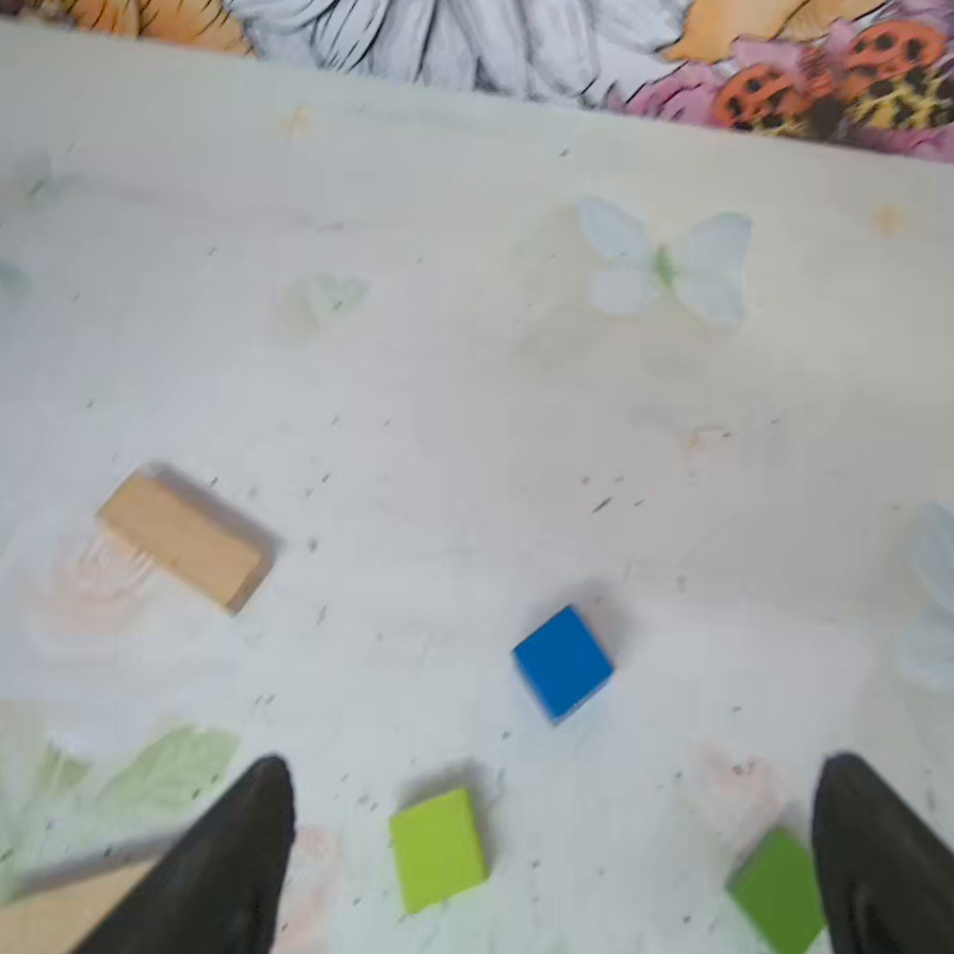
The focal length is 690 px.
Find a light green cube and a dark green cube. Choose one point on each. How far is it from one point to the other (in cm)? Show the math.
Light green cube: pixel (438, 849), depth ≈ 25.2 cm
Dark green cube: pixel (778, 893), depth ≈ 25.1 cm
Difference in the image plane ≈ 12.4 cm
Depth difference = 25.2 - 25.1 = 0.1 cm
Total distance = sqrt(difference in the image plane^2 + depth difference^2) = sqrt(12.4^2 + 0.1^2) = 12.4 cm
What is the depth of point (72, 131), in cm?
43.2
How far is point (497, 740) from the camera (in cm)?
28.3
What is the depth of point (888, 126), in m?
0.46
